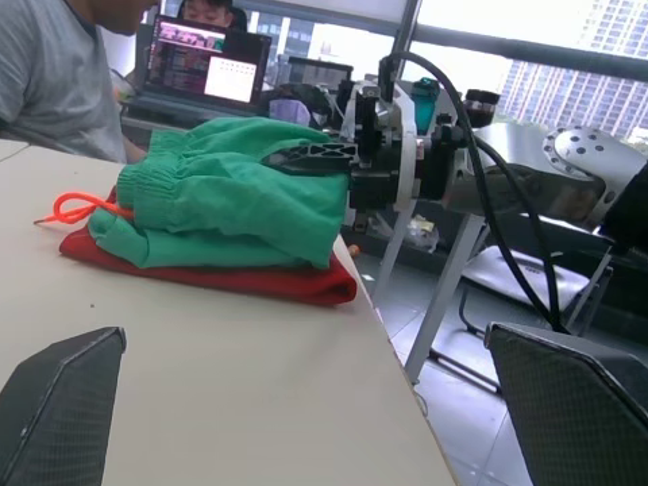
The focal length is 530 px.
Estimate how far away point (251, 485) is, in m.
0.22
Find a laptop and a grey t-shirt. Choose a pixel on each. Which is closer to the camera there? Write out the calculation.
Laptop: at (209, 68), depth ≈ 135.8 cm
Grey t-shirt: at (38, 57), depth ≈ 82.8 cm
Depths: 82.8 < 135.8
Closer: grey t-shirt
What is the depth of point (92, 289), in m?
0.37
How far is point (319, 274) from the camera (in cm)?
40.4
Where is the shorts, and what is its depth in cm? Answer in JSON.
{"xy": [227, 191], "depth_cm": 38.1}
